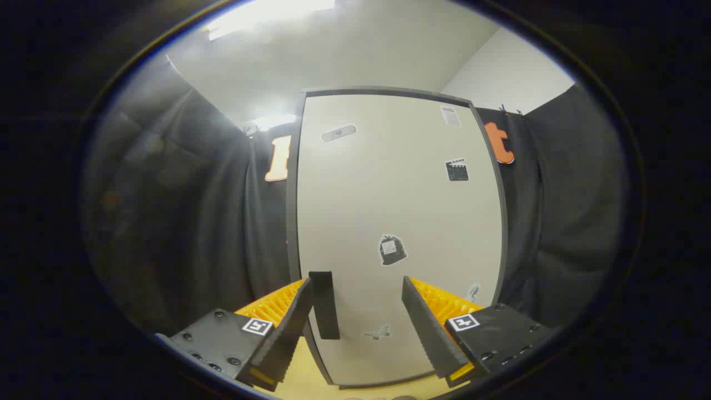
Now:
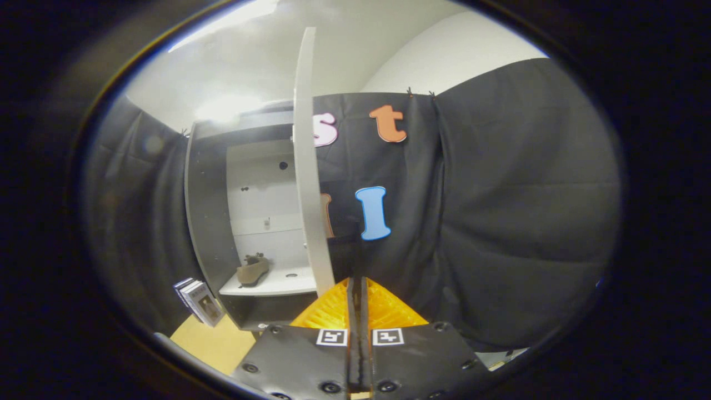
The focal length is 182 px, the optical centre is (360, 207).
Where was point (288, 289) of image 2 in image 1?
hidden
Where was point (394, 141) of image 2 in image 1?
[505, 162]
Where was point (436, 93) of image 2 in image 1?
[524, 113]
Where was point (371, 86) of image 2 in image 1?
hidden
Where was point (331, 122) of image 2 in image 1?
hidden
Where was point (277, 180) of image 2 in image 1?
hidden
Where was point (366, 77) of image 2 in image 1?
[441, 92]
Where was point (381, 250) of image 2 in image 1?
hidden
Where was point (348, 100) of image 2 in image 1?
hidden
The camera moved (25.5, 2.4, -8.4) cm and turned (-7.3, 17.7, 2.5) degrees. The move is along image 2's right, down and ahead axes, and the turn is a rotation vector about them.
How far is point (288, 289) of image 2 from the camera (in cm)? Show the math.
In image 1: hidden, so can't triangulate
Depth by eye ~ 44.5 cm
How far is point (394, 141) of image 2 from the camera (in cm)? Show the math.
In image 1: (505, 162)
Lens distortion: too large to triangulate
Depth by eye ~ 80.2 cm
